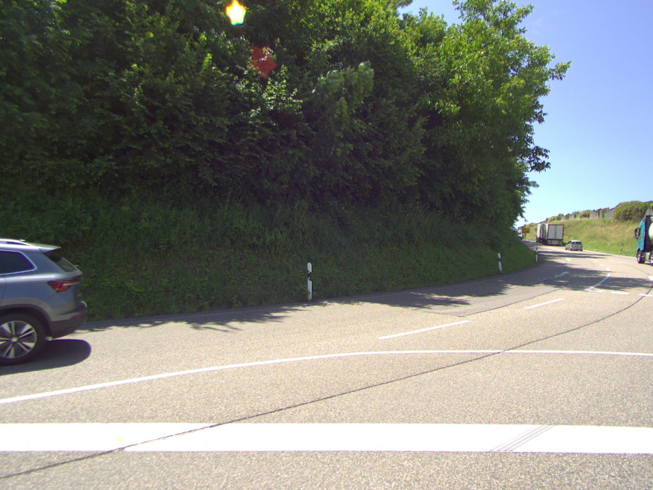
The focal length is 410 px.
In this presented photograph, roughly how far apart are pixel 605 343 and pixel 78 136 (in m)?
12.5

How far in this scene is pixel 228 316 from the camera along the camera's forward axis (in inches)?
341

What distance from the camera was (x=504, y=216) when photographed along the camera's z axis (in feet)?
141

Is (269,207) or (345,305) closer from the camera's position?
(345,305)

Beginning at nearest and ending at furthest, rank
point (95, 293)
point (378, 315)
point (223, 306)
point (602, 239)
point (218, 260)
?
point (95, 293), point (378, 315), point (223, 306), point (218, 260), point (602, 239)

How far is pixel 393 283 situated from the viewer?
14838 millimetres

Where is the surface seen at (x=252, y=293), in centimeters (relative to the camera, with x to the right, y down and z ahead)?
(-208, 130, 1135)

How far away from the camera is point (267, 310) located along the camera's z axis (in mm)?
9379

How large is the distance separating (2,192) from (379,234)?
12.4 metres

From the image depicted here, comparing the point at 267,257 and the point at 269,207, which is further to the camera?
the point at 269,207

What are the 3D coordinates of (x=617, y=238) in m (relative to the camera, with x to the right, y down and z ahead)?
(42.97, -0.98, 61.40)

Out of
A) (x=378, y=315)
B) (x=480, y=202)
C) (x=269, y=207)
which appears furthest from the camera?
(x=480, y=202)

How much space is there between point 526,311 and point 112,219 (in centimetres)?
1051

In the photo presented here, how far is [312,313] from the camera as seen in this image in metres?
8.97

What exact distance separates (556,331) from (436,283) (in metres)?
8.00

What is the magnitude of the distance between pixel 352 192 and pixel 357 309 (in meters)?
10.7

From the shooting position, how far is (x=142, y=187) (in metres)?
12.0

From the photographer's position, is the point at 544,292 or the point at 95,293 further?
the point at 544,292

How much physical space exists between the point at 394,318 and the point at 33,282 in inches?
251

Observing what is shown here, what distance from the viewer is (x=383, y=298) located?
37.5ft

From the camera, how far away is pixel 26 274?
5451 millimetres

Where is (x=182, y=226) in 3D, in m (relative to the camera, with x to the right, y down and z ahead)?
(-4.10, -0.50, 11.53)

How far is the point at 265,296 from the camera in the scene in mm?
11591
